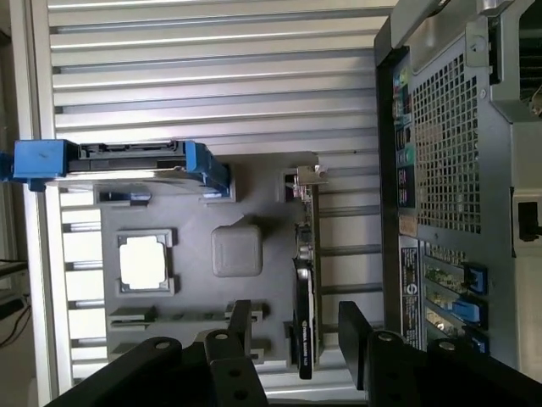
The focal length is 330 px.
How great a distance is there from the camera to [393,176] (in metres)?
0.318

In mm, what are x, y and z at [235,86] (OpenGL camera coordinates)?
(-36, 122, -336)

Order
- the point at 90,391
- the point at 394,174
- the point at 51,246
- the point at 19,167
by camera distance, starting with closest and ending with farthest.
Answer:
the point at 90,391 → the point at 19,167 → the point at 394,174 → the point at 51,246

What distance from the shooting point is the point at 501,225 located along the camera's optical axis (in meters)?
0.173

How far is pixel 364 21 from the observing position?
330 mm

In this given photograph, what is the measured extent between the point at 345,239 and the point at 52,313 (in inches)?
12.42

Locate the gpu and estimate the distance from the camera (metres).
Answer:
(304, 263), 0.261 metres

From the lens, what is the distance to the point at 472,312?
0.197 m

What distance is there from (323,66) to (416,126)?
0.384 feet

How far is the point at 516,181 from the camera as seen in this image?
16.4cm

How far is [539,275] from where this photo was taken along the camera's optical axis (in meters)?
0.165

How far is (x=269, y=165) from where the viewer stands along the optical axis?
333 mm

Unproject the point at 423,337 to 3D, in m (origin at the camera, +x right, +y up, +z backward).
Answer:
(0.146, -0.124, -0.316)

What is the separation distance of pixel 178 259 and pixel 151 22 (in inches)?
9.46

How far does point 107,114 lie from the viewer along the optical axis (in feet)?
1.110

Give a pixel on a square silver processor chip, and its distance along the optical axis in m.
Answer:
[143,261], 0.318 m

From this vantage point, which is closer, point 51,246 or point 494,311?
point 494,311

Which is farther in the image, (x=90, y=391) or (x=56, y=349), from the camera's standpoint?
(x=56, y=349)

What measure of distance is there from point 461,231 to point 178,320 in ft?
0.824
